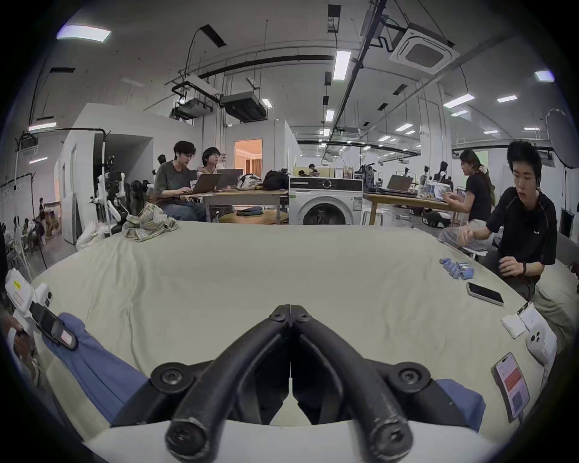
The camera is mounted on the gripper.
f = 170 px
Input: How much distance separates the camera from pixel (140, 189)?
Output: 319 centimetres
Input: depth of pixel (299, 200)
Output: 131 centimetres
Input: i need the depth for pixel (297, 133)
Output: 712 centimetres
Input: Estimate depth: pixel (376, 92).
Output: 518 centimetres
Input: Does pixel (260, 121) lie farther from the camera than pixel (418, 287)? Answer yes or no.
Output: Yes
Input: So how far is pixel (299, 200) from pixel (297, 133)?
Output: 724 centimetres
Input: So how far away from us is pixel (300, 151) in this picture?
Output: 754 centimetres
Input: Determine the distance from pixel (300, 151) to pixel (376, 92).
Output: 459 centimetres
